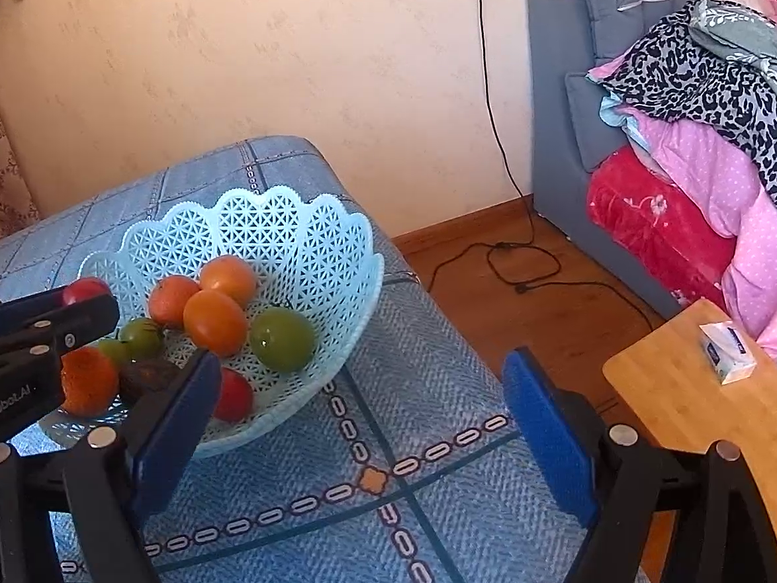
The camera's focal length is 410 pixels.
**Question:** Which sits in front relative to the camera, the green tomato seen at column 280, row 335 or the pale blue lattice basket seen at column 314, row 257?
**Answer:** green tomato

**Question:** To pick up the green tomato seen at column 280, row 335, how wide is it across? Give it in cm. Just the number.
**Answer:** 3.7

